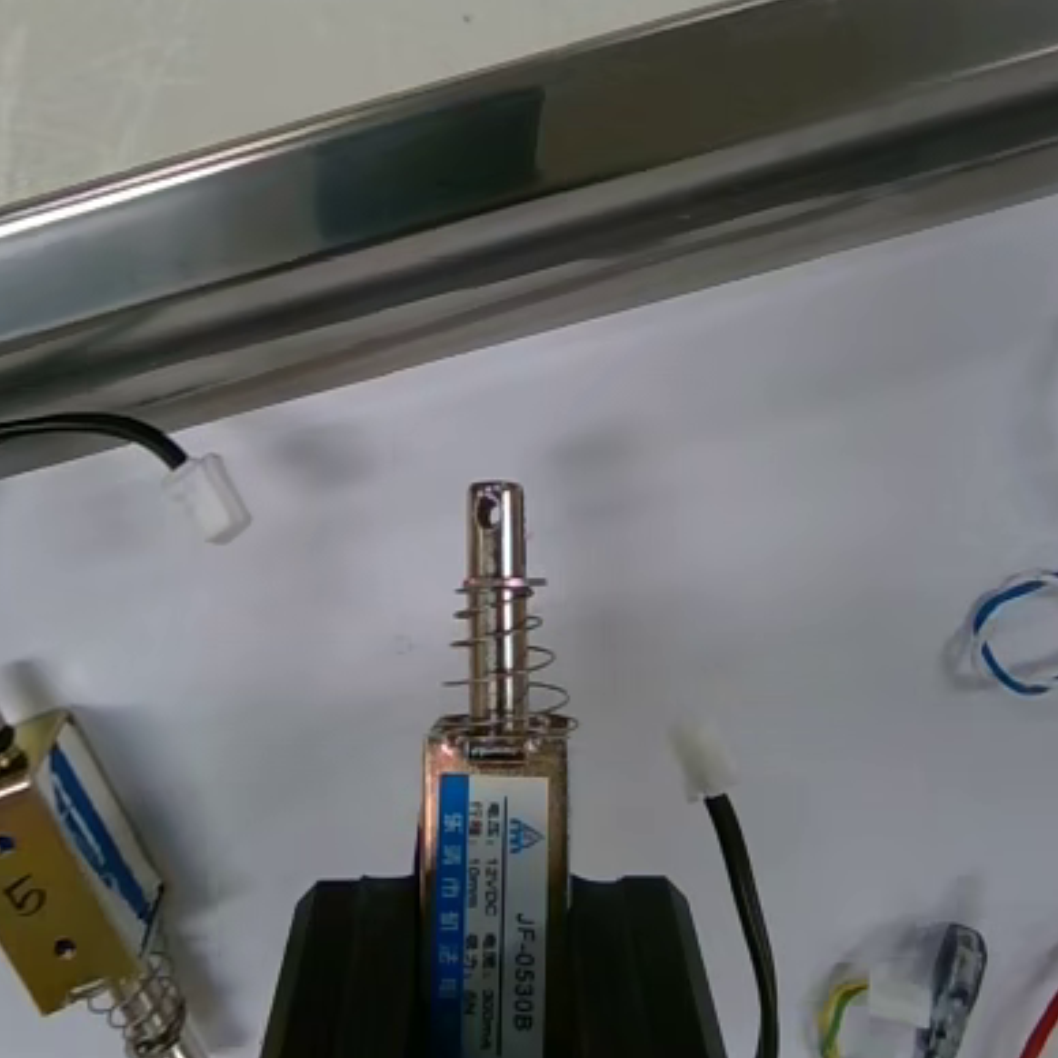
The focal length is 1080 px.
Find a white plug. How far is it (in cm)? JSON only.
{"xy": [208, 492], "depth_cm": 12.5}
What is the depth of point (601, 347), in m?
0.13
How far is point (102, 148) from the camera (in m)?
0.12
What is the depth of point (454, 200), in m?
0.10
